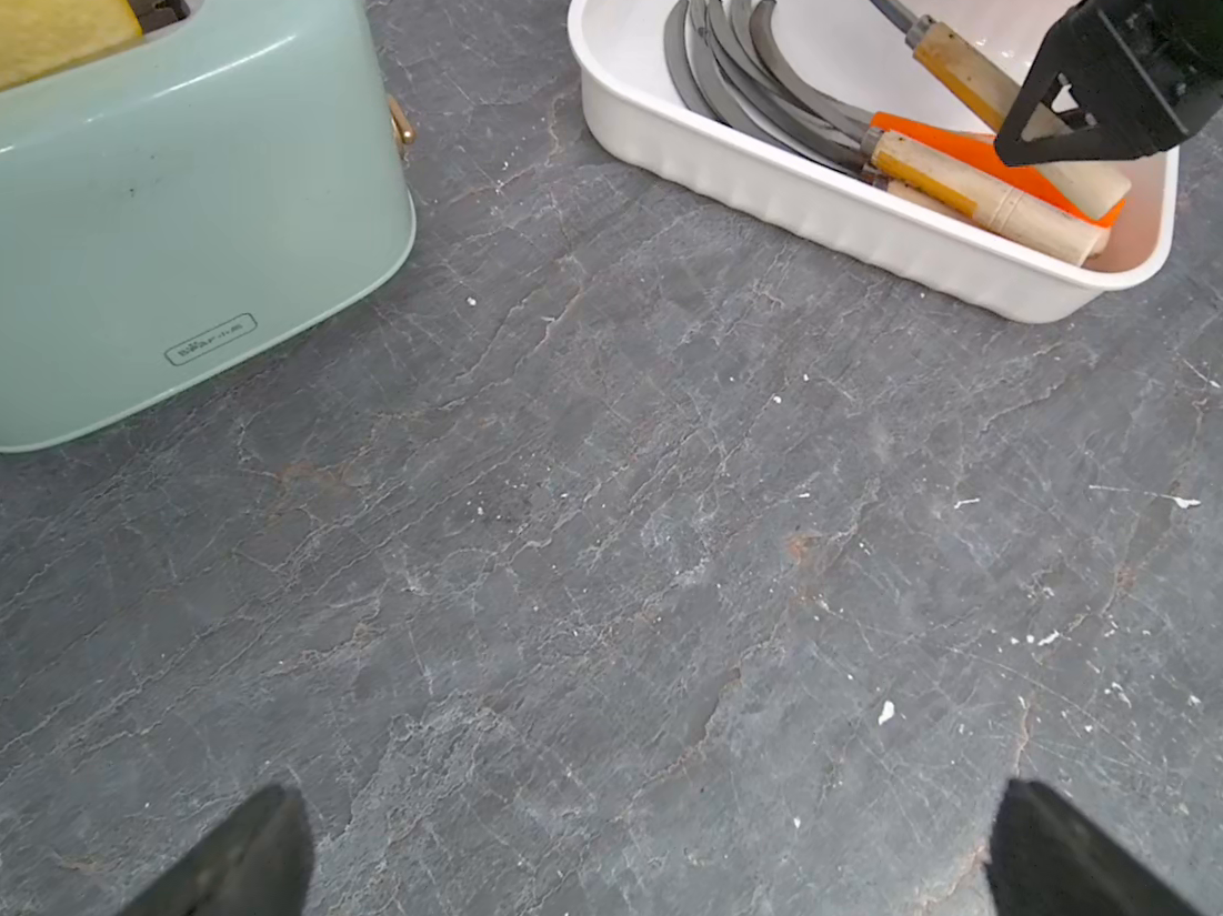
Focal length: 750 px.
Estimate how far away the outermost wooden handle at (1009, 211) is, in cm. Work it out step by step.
Physical size ≈ 12.8 cm
Edge pixels: (873, 149), (1095, 251)
Apparent size = √((1095 − 873)² + (251 − 149)²) = 244 px
Depth = focal length × physical size ÷ apparent size = 750 × 12.8 ÷ 244 = 39.3 cm
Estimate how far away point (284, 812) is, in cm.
8.8
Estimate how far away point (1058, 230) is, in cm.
39.7
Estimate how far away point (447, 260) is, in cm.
42.2
